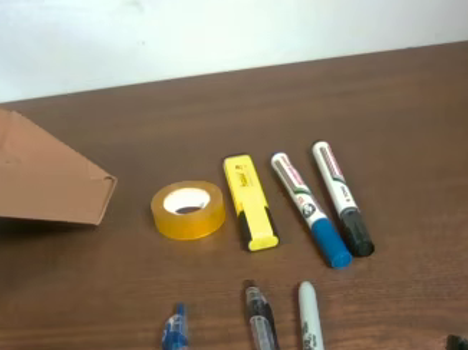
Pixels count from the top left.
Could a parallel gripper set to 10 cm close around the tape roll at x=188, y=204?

Yes.

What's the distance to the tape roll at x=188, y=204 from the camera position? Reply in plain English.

The depth at the tape roll at x=188, y=204 is 37.6 cm.

